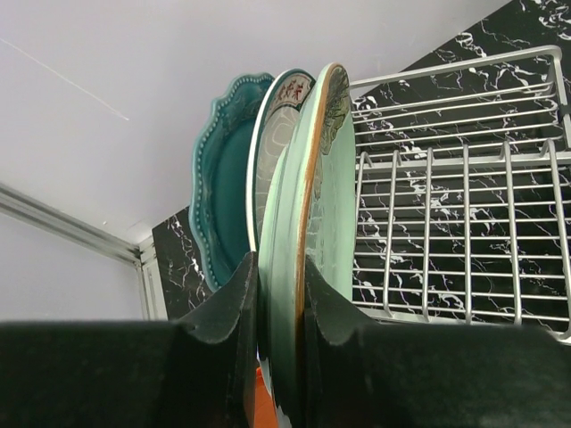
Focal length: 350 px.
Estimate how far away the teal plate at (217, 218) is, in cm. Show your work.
True size: about 14.5 cm
Edges: (208, 285), (239, 76)
Apparent size = sqrt((239 - 208)^2 + (285 - 76)^2) = 211 px
Depth = focal length * true size / apparent size = 350 * 14.5 / 211 = 24.1 cm
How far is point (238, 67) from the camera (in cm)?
53.7
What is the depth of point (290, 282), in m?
0.104
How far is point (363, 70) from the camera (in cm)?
63.2
